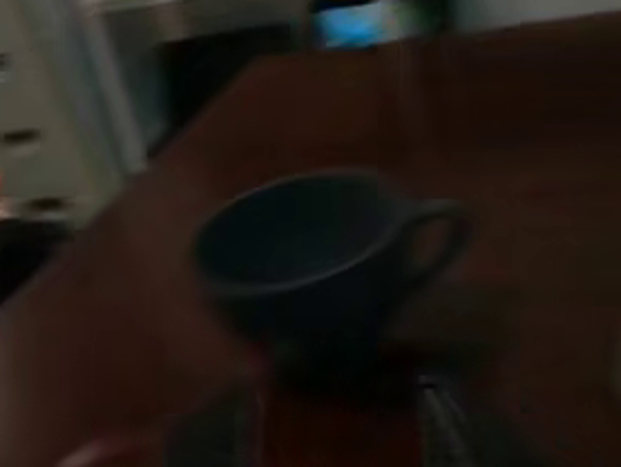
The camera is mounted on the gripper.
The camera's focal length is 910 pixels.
1. is point (x=403, y=233) more distant from the lens than point (x=222, y=103)
Answer yes or no.
No.
2. What is the true 3D distance from point (x=619, y=345) to point (x=403, y=233)?
9.7 cm.
3. How far off is point (x=619, y=345) from whoever took this picture?
37.0 cm.
4. How far does point (x=222, y=103) sit from point (x=407, y=376)?
44.5 cm.
5. How far away from the viewer does point (x=369, y=271) sit?
34.7 cm.
6. How far is point (x=358, y=287) from where the picture was taken?
34.9 cm.
7. What depth would a depth sensor at the camera report for point (x=407, y=376)?
38.6 cm.
